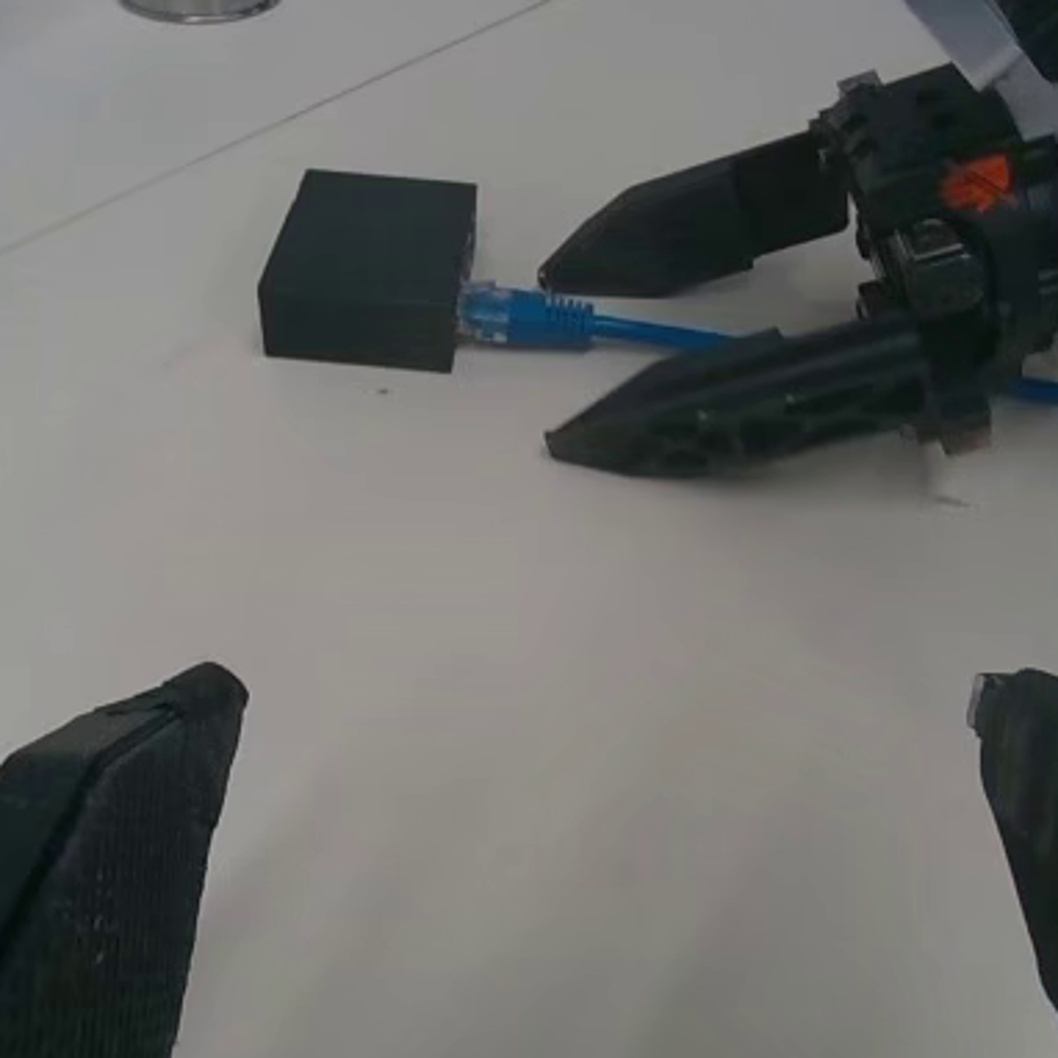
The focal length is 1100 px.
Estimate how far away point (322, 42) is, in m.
0.368
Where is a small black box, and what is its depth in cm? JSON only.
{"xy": [366, 270], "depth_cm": 25.3}
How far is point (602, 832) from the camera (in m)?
0.182
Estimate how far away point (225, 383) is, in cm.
25.3
